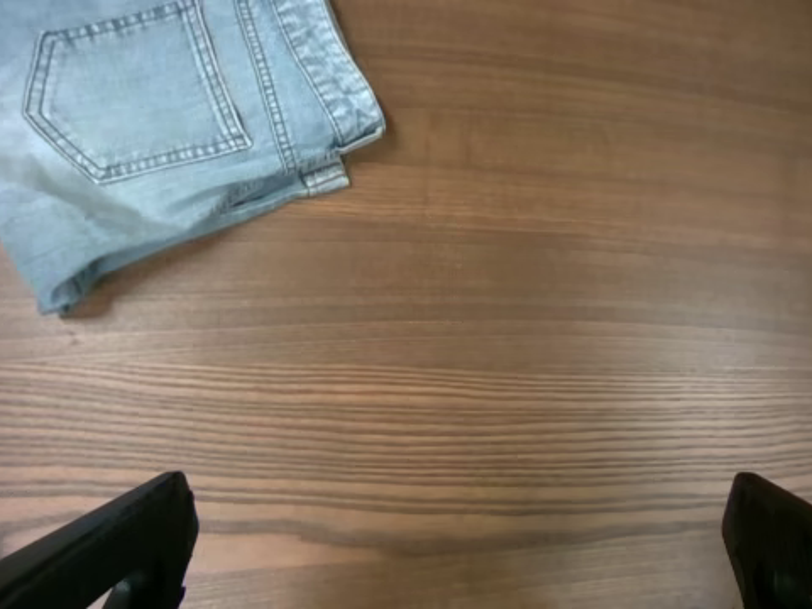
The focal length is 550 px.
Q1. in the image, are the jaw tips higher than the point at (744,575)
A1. Yes.

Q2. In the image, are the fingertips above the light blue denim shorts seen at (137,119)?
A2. No.

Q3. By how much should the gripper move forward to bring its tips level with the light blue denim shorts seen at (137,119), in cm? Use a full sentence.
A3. Along where the gripper points, the separation between its tips and the light blue denim shorts seen at (137,119) is 33.1 cm.

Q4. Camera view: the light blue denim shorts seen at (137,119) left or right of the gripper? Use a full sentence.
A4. To reach the light blue denim shorts seen at (137,119), the hand has to go left.

